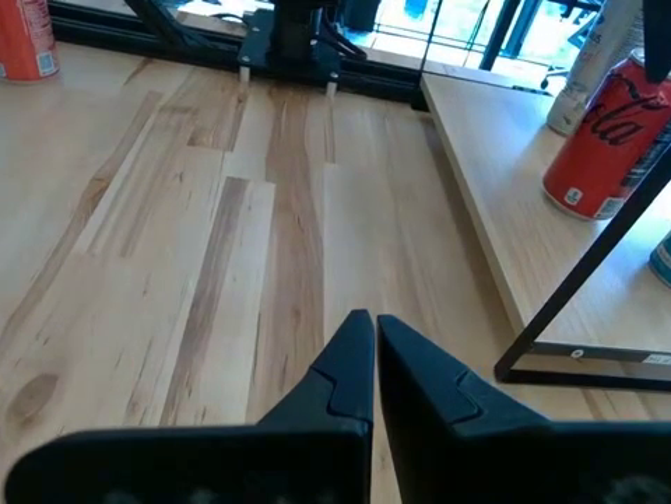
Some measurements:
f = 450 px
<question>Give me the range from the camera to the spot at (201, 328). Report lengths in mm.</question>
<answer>The depth of the spot at (201, 328) is 286mm.</answer>
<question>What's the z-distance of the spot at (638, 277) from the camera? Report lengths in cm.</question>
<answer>Looking through the camera, the spot at (638, 277) is about 33.6cm away.</answer>
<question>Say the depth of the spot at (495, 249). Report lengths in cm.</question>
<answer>The estimated depth of the spot at (495, 249) from the camera is 32.9cm.</answer>
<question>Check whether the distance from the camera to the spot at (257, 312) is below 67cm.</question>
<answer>yep</answer>
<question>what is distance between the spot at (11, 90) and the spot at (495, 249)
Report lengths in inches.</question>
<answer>Measured in 3D, the distance from the spot at (11, 90) to the spot at (495, 249) is 18.5in.</answer>
